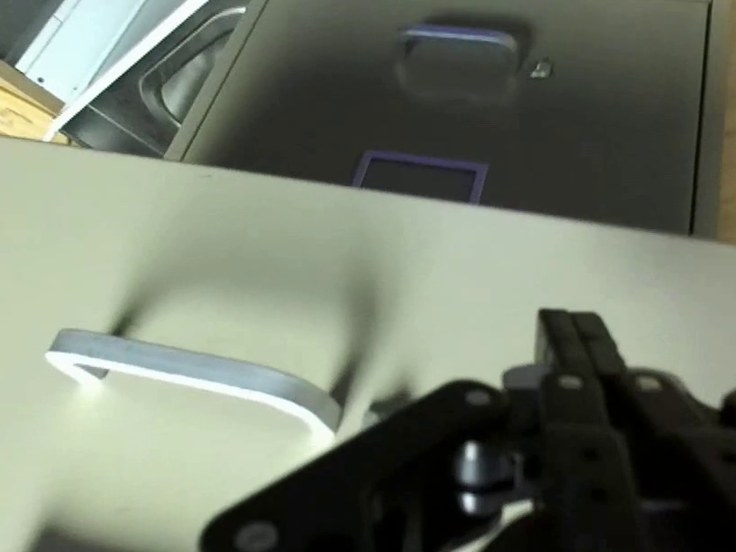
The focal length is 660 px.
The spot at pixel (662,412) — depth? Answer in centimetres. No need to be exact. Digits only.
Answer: 12
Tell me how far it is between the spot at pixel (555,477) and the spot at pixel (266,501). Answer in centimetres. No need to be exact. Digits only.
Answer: 4
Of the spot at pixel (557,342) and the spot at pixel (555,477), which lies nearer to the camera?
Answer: spot at pixel (555,477)
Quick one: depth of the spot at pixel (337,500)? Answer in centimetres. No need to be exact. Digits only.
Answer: 10
